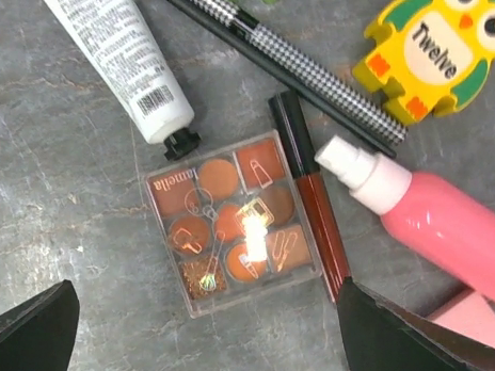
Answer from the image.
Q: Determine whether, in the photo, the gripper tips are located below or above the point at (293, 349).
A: above
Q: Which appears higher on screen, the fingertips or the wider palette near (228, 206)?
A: the wider palette near (228, 206)
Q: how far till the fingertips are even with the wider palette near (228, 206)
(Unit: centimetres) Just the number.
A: 6.5
